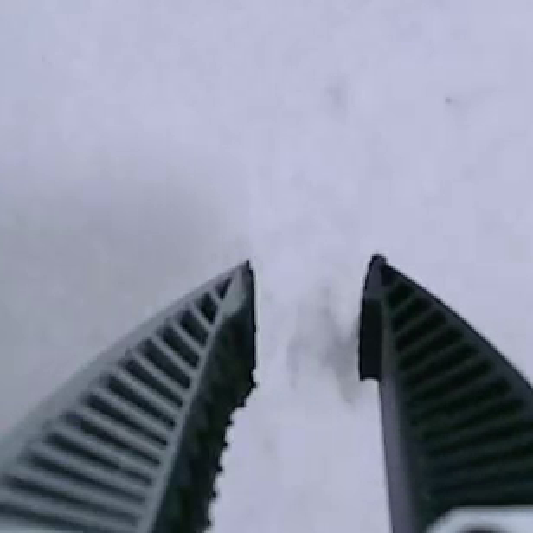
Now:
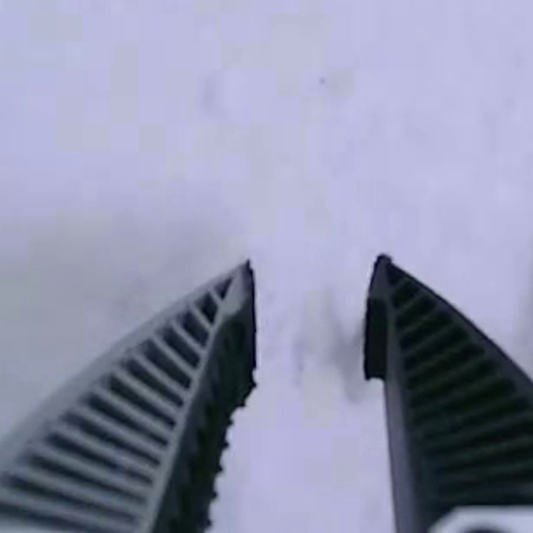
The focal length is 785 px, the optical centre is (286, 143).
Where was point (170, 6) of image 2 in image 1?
[305, 2]
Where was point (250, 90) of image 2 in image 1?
[373, 99]
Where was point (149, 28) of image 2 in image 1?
[281, 20]
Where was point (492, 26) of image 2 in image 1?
out of view
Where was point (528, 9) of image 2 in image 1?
out of view
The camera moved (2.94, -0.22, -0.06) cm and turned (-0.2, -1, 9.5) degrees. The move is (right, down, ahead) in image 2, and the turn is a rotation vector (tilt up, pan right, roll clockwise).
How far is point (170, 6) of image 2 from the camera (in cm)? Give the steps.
In image 1: (305, 2)
Lens distortion: small
Without the rotation = (305, 2) rotated by (0.2, 1, -9.5) degrees = (295, -3)
Shift in x = 295 - 170 = 125 px
Pixels from centre = 295 - 286 = 9 px
Depth = (focal length * move right - pixels from centre * move ahead) / shift = (785 * 2.94 - 9 * (-0.06)) / 125 = (2307.9 - (-0.54)) / 125 = 2308.44 / 125 = 18.5 cm
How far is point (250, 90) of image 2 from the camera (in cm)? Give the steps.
In image 1: (373, 99)
Lens distortion: small
Without the rotation = (373, 99) rotated by (0.2, 1, -9.5) degrees = (378, 81)
Shift in x = 378 - 250 = 128 px
Pixels from centre = 378 - 286 = 92 px
Depth = (focal length * move right - pixels from centre * move ahead) / shift = (785 * 2.94 - 92 * (-0.06)) / 128 = (2307.9 - (-5.52)) / 128 = 2313.42 / 128 = 18.1 cm
